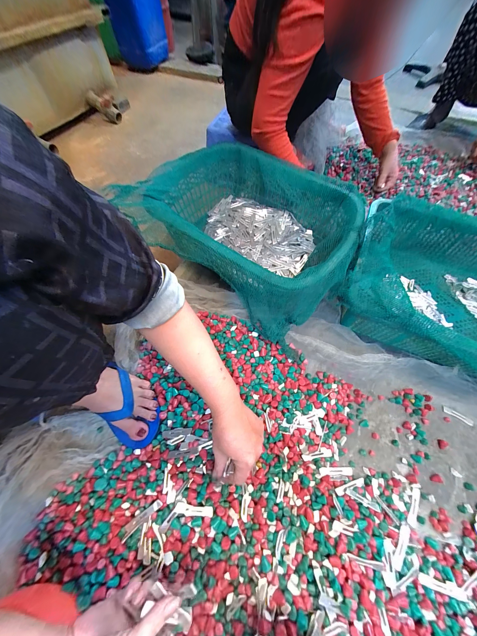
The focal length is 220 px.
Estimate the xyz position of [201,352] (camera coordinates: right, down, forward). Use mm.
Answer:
(-53, 49, 319)

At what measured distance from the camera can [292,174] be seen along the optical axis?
57.7 centimetres

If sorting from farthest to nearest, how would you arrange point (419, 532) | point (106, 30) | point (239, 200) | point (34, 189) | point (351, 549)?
point (106, 30) → point (239, 200) → point (419, 532) → point (351, 549) → point (34, 189)

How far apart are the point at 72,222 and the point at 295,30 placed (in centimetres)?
74.0

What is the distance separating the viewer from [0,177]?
0.378 ft

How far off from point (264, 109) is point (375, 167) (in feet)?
1.907

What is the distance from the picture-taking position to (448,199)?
0.710 metres

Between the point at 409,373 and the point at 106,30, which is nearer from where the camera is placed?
the point at 409,373

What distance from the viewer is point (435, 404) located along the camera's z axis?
0.468 m

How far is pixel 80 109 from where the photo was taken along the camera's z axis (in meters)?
1.232

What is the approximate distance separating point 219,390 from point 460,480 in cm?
49.0

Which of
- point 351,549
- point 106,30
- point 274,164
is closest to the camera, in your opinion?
point 351,549

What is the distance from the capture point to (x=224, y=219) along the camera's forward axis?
0.643 meters

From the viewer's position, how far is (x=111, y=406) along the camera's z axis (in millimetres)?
406

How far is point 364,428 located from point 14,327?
0.544 metres

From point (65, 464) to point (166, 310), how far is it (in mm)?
353

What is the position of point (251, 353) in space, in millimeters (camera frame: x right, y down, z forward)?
(28, 79, 487)

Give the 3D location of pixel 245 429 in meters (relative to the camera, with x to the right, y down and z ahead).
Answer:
(0.011, 0.165, 0.327)

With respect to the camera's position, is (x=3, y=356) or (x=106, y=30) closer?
(x=3, y=356)

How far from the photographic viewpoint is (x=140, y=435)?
0.399 metres

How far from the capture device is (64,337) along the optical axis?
18.4 centimetres

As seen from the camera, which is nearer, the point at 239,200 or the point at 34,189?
the point at 34,189

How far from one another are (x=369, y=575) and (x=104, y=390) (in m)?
0.510
